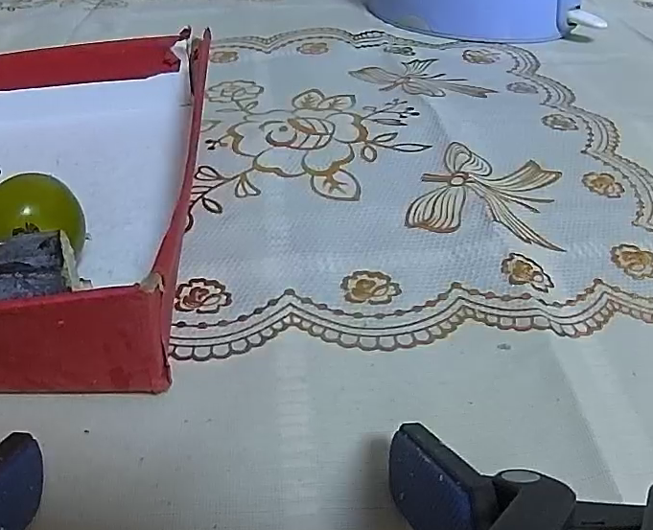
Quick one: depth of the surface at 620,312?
0.211 m
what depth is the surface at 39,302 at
0.155 m
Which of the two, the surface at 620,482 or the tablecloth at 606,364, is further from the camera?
the tablecloth at 606,364
